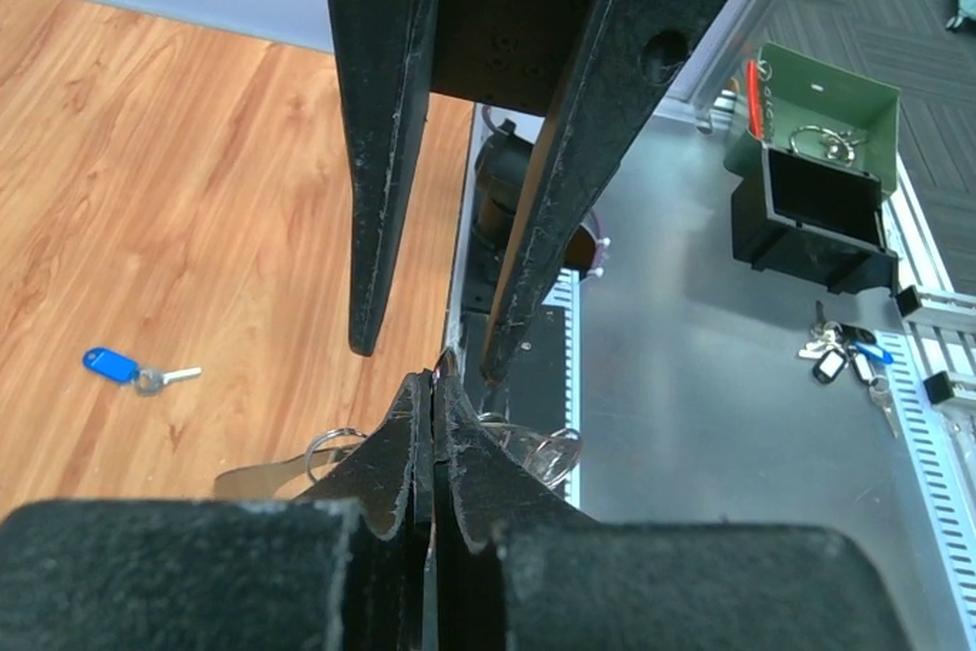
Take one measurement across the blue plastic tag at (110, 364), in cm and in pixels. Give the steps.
Actual size ≈ 4.6 cm
Endpoints: (86, 354), (136, 376)
Size in pixels = √((136 - 86)² + (376 - 354)²) = 55 px
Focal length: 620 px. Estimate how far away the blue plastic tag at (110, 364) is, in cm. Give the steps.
Distance = focal length · actual size / size in pixels = 620 · 4.6 / 55 = 51.9 cm
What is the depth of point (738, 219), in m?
0.702
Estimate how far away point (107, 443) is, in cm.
48.0
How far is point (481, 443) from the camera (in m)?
0.104
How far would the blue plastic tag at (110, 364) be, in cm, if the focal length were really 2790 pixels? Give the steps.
Distance = focal length · actual size / size in pixels = 2790 · 4.6 / 55 = 233.3 cm
